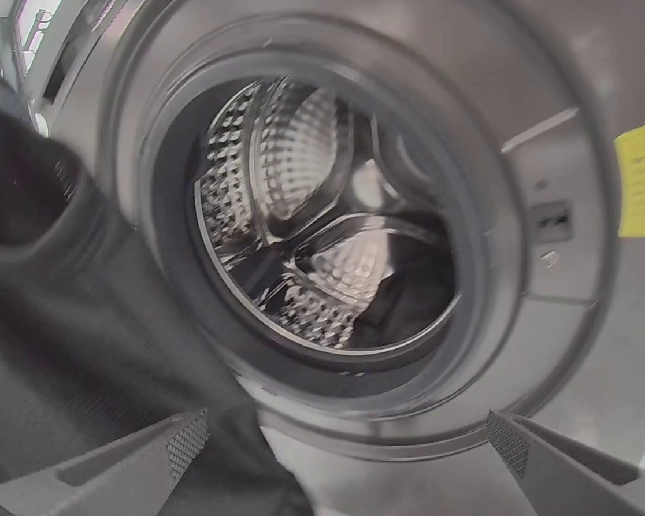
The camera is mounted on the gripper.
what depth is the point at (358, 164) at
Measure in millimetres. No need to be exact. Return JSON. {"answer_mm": 453}
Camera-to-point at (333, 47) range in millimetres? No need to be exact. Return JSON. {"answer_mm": 145}
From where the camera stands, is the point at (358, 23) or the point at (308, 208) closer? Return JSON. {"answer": "point at (358, 23)"}
